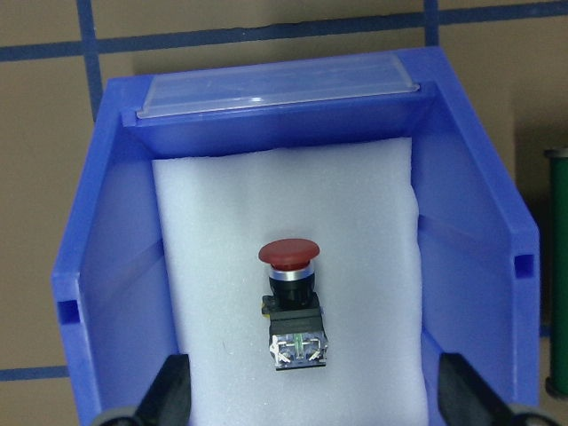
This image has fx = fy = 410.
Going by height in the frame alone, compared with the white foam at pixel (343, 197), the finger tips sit lower.
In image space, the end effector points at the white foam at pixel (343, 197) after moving up.
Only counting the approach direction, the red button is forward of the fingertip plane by 9cm.
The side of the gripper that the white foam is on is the right.
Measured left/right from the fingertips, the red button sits 1cm to the left.
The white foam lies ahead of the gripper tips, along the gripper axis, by 12cm.
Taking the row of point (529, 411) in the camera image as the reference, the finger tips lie above it.
